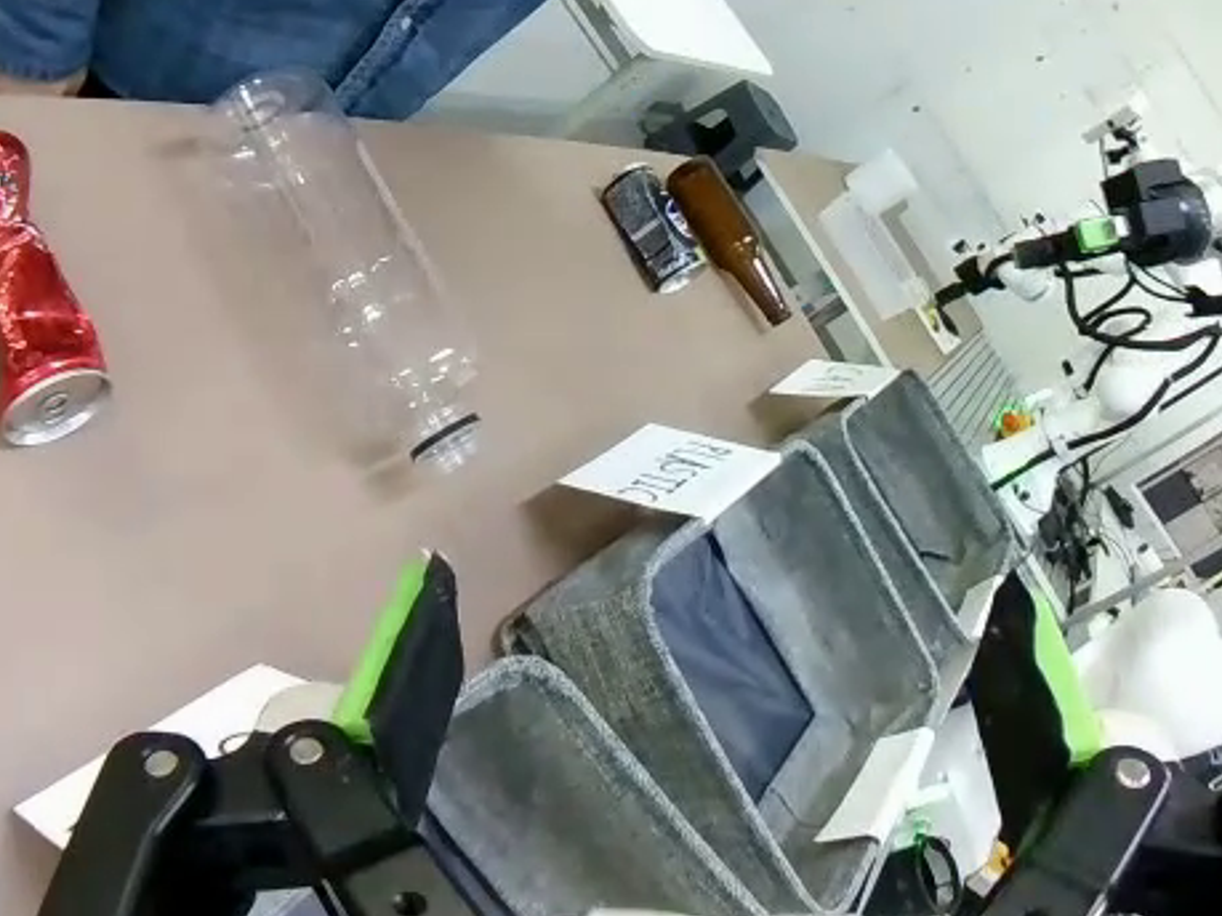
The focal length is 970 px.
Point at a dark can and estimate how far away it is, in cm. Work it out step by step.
Location: (653, 227)
Endpoints: (620, 173), (683, 284)
Size in the image = √((683 - 620)² + (284 - 173)²) = 128 px
Real size ≈ 11.4 cm
Depth = focal length · real size / size in the image = 970 · 11.4 / 128 = 86.4 cm
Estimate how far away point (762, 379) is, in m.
0.93
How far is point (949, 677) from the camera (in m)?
0.71
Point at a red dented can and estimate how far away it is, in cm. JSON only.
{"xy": [22, 320], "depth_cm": 32.4}
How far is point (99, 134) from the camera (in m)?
0.45
